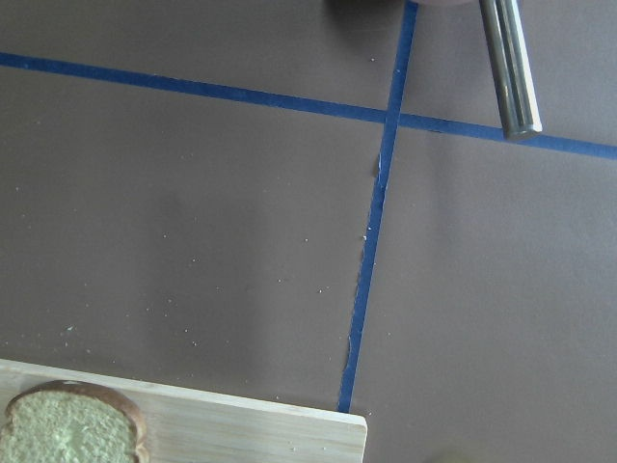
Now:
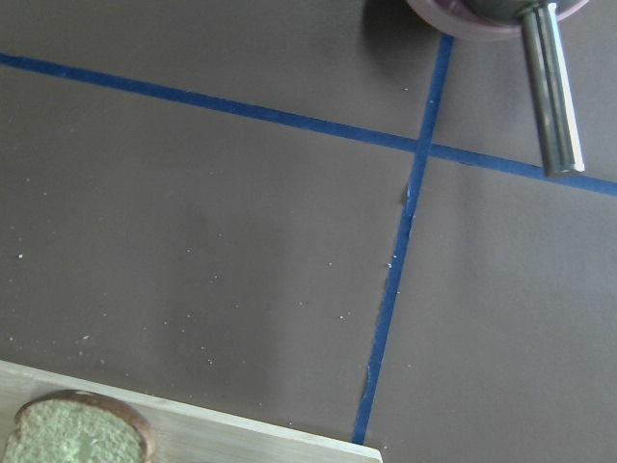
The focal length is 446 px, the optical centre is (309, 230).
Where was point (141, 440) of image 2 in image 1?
[131, 424]
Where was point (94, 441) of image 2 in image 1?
[85, 428]
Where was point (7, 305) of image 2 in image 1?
out of view
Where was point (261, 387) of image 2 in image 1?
[246, 365]
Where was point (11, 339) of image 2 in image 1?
out of view
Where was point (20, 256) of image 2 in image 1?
out of view
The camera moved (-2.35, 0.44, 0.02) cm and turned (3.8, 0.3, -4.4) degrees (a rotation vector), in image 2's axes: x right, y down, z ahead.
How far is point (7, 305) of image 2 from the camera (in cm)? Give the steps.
Match in image 1: out of view, so can't triangulate
Depth by eye ≈ 35.8 cm
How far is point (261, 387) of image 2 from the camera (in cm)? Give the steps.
Match in image 1: (246, 365)
Lens distortion: small
Without the rotation = (246, 365) rotated by (-3.8, -0.3, 4.4) degrees = (231, 393)
Disparity in x = 231 - 261 = -30 px
Pixels from centre = 231 - 309 = -78 px
Depth = (focal length × move right - pixels from centre × move ahead) / disparity = (446 × (-2.35) - (-78) × 0.02) / (-30) = (-1048.1 - (-1.56)) / (-30) = -1046.54 / (-30) = 34.9 cm
